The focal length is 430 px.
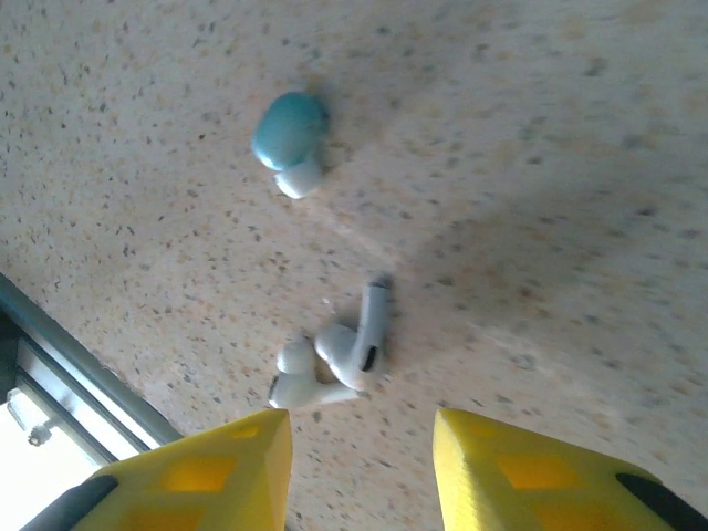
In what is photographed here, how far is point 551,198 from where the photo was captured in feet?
0.330

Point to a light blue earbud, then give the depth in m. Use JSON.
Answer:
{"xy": [290, 132], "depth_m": 0.111}

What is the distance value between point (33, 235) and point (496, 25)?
211mm

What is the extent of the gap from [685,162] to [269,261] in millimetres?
112

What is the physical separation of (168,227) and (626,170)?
5.63 inches

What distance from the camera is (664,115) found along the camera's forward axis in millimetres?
87

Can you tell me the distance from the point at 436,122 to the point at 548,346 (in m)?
0.064

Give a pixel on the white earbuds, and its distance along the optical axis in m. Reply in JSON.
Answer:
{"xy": [333, 358], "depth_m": 0.127}

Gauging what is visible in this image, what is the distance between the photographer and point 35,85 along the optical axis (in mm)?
166

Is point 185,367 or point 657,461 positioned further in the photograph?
point 185,367

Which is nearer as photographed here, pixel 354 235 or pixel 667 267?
pixel 667 267

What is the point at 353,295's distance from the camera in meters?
0.132

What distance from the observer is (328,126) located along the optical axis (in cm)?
11.9

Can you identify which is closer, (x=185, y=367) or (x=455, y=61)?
(x=455, y=61)

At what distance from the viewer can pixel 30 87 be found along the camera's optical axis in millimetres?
168

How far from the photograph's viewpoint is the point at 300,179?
11.7 centimetres

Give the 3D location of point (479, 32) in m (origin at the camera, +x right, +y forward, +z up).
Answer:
(0.028, 0.096, 0.053)

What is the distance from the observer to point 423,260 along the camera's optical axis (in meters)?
0.119

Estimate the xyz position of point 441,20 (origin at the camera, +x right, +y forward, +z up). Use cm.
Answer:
(2.0, 9.9, 5.7)
